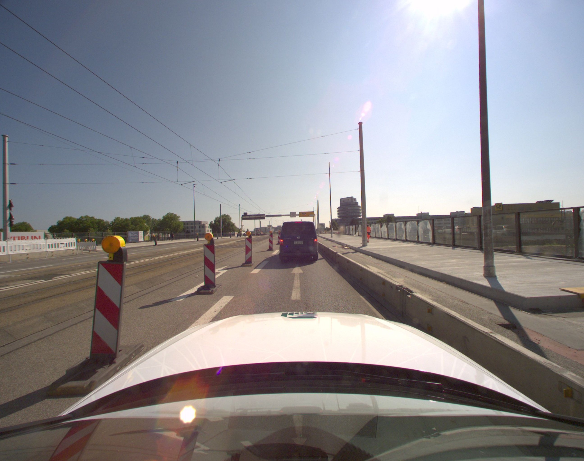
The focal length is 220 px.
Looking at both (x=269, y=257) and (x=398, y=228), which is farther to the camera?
(x=398, y=228)

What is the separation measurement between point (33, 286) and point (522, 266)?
14.1 metres

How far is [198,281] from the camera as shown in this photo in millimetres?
6602

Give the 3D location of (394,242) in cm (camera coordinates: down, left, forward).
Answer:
(112, -852, 1885)

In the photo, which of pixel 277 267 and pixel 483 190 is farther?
pixel 277 267

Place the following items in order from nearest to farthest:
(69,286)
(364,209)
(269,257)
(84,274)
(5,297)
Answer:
(5,297)
(69,286)
(84,274)
(269,257)
(364,209)

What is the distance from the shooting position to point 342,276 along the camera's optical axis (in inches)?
279

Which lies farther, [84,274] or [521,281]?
[84,274]

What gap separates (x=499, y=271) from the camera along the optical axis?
639cm

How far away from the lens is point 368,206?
55.6 ft

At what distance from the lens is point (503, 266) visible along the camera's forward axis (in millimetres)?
7049

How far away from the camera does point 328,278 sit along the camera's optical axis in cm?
691

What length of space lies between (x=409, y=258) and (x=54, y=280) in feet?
41.9

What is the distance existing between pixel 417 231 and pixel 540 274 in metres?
12.3

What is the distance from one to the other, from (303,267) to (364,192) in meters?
10.7

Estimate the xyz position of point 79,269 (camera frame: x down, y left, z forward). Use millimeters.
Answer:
(1565, 8561, 8651)

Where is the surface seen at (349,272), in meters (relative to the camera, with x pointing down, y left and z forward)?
(1.44, -1.78, 7.31)

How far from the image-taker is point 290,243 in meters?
10.1

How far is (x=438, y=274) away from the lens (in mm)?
6904

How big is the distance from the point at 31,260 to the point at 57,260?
2922 mm

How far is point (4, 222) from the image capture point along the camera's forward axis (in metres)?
17.4

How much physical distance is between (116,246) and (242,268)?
31.2m

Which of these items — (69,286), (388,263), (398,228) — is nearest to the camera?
(69,286)
